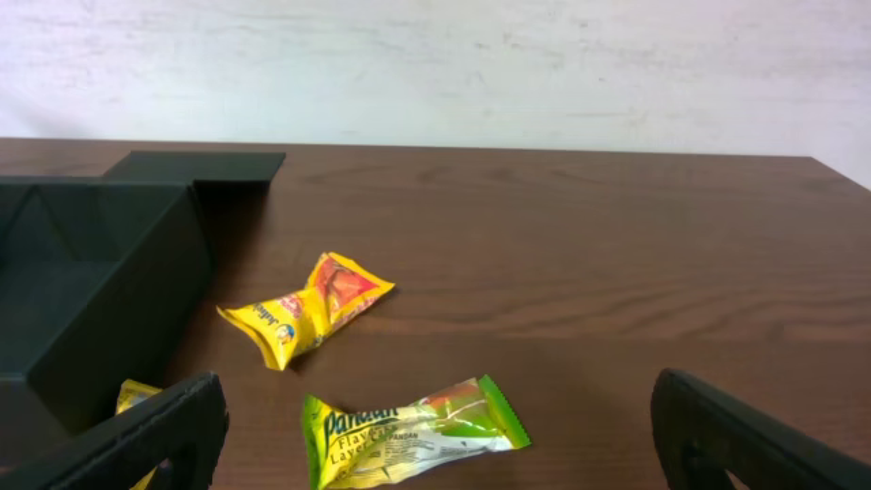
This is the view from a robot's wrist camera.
(1) Would moving the gripper 99 mm in its pointing direction leave it still before the yellow packet near (x=289, y=321)?
Solution: yes
(2) Must the jaws be moved left so they line up with the green packet near (x=379, y=447)?
Solution: yes
(3) sideways move needed to align with the yellow packet near (x=289, y=321)? No need to be exact. Reply in plain English.
Solution: The arm's lateral step to align the jaws with the yellow packet near (x=289, y=321) is 94 mm left.
(4) distance camera the green packet near (x=379, y=447)
No need to be exact. Reply in plain English.
Solution: The distance from the camera to the green packet near (x=379, y=447) is 232 mm.
